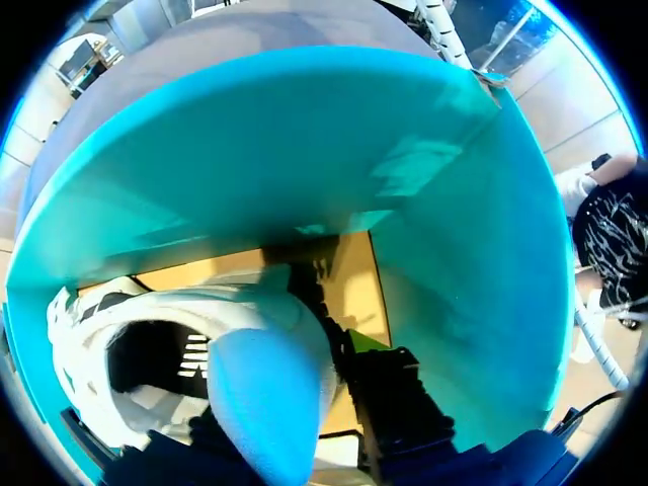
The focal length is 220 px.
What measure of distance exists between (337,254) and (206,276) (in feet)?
0.339

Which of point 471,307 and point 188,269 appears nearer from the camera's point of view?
point 471,307

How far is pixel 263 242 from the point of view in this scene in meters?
0.138

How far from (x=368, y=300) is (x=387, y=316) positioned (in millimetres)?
20

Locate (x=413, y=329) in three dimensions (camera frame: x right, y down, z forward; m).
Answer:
(0.053, 0.047, 0.111)

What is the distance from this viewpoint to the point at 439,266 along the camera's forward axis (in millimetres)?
78

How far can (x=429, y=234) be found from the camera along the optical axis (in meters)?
0.082

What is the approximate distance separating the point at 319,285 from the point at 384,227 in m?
0.062

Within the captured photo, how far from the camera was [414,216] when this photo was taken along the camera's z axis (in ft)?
0.299

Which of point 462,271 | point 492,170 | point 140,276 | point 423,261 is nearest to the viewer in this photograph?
point 492,170

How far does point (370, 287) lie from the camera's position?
0.156 meters

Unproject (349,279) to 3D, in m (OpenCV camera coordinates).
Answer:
(0.020, 0.023, 0.155)

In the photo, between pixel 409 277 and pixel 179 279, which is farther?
pixel 179 279

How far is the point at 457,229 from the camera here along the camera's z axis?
0.208 ft

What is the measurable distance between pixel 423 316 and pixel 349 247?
0.077m

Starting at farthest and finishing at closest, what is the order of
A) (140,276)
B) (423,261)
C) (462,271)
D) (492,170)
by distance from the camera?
(140,276) > (423,261) > (462,271) > (492,170)

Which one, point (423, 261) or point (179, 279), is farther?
point (179, 279)

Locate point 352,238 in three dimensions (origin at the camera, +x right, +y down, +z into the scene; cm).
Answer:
(2.3, -0.7, 15.9)

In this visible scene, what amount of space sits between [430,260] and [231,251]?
0.419 feet

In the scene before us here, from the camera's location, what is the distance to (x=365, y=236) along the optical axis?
0.160 meters

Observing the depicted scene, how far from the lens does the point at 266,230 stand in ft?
0.376

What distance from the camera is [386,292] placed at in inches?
5.76

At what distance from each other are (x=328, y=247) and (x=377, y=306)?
58 millimetres
